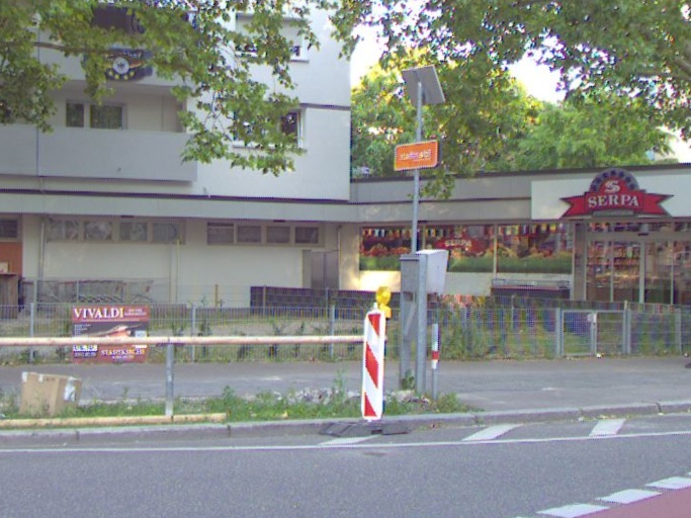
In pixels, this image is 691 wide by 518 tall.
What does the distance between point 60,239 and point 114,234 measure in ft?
5.70

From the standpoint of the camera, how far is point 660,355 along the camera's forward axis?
62.5ft

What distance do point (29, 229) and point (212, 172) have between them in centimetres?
595

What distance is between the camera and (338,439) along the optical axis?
941 centimetres

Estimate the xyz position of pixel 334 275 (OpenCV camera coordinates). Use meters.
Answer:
(-0.43, 0.49, 31.91)

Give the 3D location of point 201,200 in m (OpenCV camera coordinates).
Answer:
(-4.15, -1.63, 28.75)

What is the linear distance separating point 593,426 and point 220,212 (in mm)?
19380

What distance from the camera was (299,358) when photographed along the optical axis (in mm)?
16001

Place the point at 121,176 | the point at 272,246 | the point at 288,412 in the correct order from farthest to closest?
the point at 272,246 → the point at 121,176 → the point at 288,412

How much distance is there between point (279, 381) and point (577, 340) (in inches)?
373

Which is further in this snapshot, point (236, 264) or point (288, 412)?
point (236, 264)

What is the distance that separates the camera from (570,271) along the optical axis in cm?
3010

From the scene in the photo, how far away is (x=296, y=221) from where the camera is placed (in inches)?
1278

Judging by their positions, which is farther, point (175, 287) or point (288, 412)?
point (175, 287)

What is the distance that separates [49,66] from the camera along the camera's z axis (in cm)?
2437

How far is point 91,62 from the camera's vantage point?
2460 centimetres

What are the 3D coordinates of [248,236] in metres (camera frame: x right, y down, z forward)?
(-3.12, -0.70, 31.74)

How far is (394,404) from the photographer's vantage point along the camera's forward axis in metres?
11.1

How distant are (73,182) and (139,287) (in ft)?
11.8

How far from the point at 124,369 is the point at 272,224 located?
18623mm

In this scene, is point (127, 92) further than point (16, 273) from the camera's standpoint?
Yes

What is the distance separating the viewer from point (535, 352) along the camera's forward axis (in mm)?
18382

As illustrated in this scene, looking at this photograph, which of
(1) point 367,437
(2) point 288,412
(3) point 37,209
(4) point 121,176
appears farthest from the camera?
(4) point 121,176
